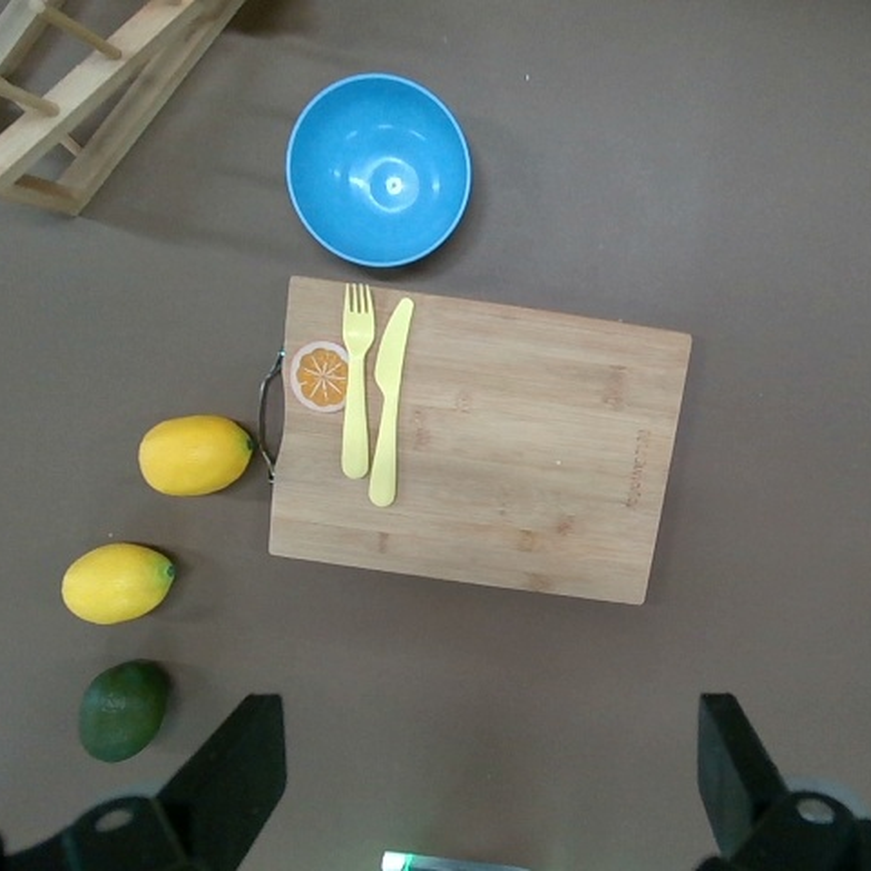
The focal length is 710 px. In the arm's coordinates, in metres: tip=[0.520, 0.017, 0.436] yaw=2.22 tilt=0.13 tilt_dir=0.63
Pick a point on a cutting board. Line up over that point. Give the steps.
Cutting board: at (538, 416)
Going straight down, the gripper lands at: (526, 407)
Offset right in the picture ≈ 0.010 m
Offset up in the picture ≈ -0.009 m
Picture right, in the arm's axes = (cos(yaw), sin(yaw)) = (cos(2.22), sin(2.22)) = (-0.605, 0.797)
Picture up, in the arm's axes = (-sin(yaw), cos(yaw)) = (-0.797, -0.605)
Move = offset right * picture right + offset up * picture up = 0.010 * (-0.605, 0.797) + (-0.009) * (-0.797, -0.605) = (0.001, 0.013) m
Target = tip + move = (0.520, 0.017) + (0.001, 0.013) = (0.521, 0.030) m
Length of the move = sqrt(0.001^2 + 0.013^2) = 0.013 m
Lined up already (within 0.02 m)? 0.013 < 0.02, so yes
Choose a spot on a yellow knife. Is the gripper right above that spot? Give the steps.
Yellow knife: at (389, 367)
Going straight down, the gripper lands at: (526, 407)
Offset right in the picture ≈ -0.111 m
Offset up in the picture ≈ 0.035 m
Picture right, in the arm's axes = (cos(yaw), sin(yaw)) = (cos(2.22), sin(2.22)) = (-0.605, 0.797)
Picture up, in the arm's axes = (-sin(yaw), cos(yaw)) = (-0.797, -0.605)
Move = offset right * picture right + offset up * picture up = -0.111 * (-0.605, 0.797) + 0.035 * (-0.797, -0.605) = (0.039, -0.110) m
Target = tip + move = (0.520, 0.017) + (0.039, -0.110) = (0.559, -0.093) m
Length of the move = sqrt(0.039^2 + (-0.110)^2) = 0.117 m
Lined up (within 0.02 m)? 0.117 >= 0.02, so no
